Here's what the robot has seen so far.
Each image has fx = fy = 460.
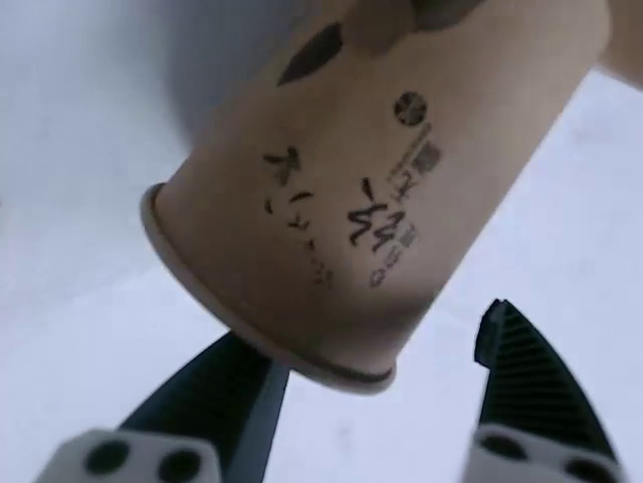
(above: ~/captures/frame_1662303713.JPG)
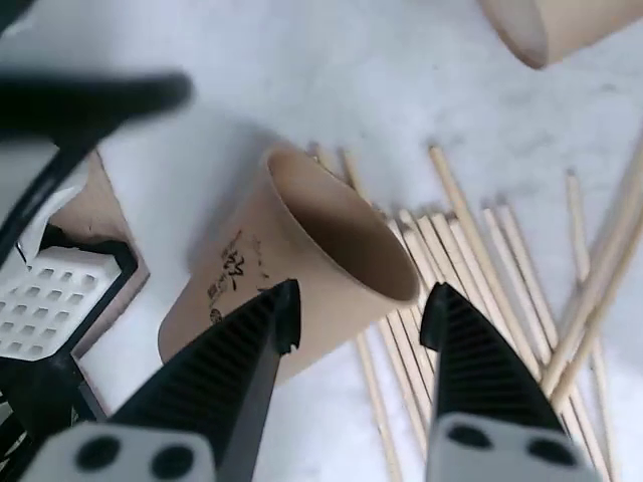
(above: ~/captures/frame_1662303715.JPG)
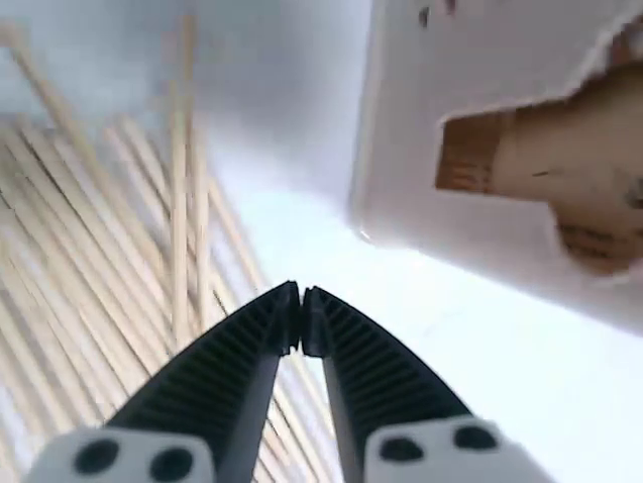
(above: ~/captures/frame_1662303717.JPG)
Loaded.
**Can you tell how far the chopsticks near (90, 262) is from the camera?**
Roughly 17.3 centimeters.

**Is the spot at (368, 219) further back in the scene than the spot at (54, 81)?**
Yes.

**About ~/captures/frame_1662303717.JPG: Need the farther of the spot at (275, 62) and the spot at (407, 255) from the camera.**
The spot at (407, 255).

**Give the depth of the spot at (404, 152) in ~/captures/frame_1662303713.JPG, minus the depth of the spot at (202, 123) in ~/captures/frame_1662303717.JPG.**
-9.1 centimeters.

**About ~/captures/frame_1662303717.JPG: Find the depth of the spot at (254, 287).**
Roughly 19.9 centimeters.

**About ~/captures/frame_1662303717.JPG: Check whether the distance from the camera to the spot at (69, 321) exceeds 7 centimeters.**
Yes.

